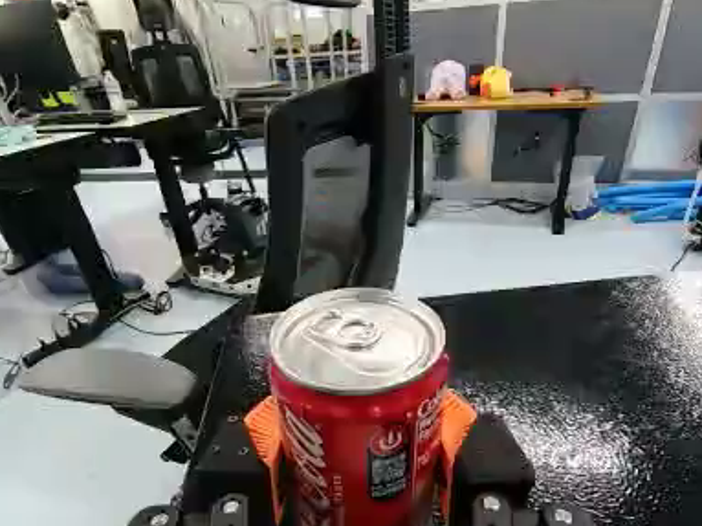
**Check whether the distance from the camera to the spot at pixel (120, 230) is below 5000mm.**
yes

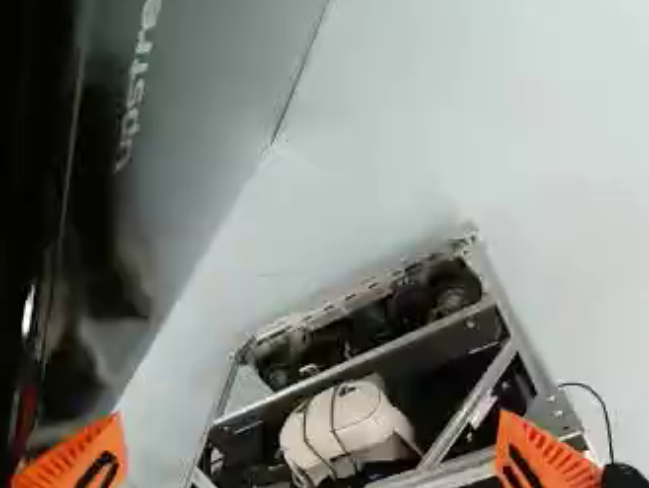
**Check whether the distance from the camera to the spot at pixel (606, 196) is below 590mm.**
no

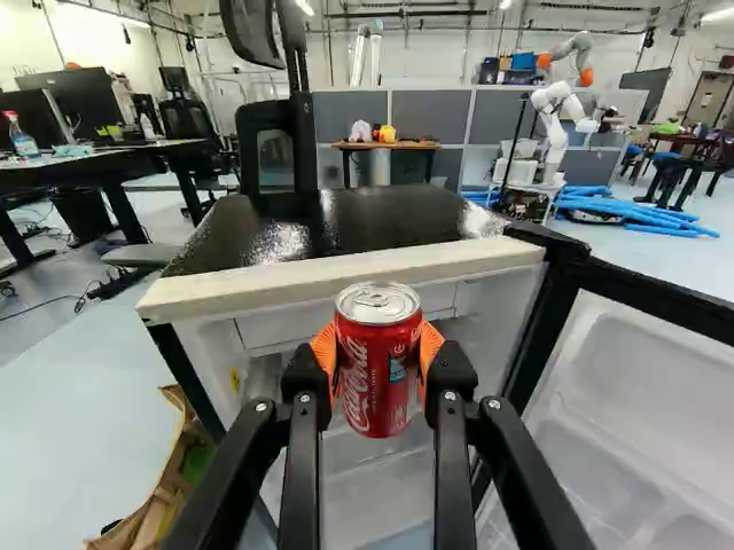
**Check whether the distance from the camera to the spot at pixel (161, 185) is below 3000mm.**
no

